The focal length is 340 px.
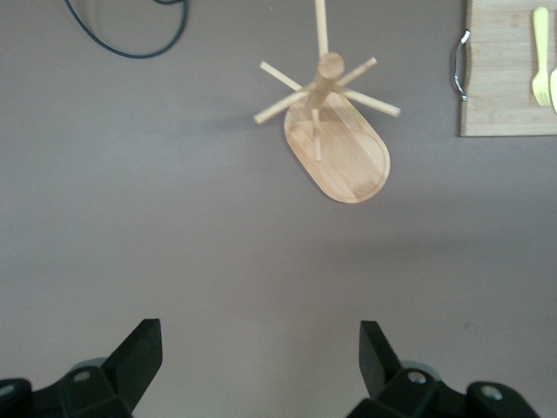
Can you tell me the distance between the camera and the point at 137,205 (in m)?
0.627

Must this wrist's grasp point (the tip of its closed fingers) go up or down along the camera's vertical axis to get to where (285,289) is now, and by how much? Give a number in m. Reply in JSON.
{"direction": "down", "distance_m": 0.084}

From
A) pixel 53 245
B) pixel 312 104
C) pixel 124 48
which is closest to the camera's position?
pixel 312 104

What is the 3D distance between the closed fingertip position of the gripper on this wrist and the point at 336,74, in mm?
251

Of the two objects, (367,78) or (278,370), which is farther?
(278,370)

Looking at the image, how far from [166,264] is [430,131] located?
544 millimetres

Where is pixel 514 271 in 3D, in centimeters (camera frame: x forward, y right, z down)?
(63.1, 44.1, 11.1)

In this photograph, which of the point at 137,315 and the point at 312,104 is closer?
the point at 312,104

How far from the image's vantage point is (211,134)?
608 millimetres

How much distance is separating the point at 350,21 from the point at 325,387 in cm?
68.6

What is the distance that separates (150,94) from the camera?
0.601 m

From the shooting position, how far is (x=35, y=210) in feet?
2.067

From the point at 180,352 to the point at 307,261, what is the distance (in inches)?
12.20

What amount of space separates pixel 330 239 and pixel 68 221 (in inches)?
19.46

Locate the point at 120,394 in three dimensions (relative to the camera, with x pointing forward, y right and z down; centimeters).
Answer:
(11.6, -5.6, 6.3)

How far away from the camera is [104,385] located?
10.4cm

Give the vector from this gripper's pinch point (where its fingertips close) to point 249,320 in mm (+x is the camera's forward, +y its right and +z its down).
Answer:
(488, -51, 147)

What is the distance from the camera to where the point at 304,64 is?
590mm

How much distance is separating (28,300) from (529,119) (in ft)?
3.238

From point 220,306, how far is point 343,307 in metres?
0.236

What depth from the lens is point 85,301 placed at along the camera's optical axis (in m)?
0.652

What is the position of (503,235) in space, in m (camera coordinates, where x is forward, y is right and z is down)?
(0.623, 0.414, 0.043)

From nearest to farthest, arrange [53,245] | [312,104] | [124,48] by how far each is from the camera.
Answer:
[312,104], [124,48], [53,245]

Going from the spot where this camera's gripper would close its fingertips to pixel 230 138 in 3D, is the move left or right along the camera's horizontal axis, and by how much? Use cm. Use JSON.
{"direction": "left", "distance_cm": 8.2}

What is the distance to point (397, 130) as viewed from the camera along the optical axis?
23.70 inches

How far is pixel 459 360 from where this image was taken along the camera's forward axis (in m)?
0.655

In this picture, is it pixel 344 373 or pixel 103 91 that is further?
pixel 344 373
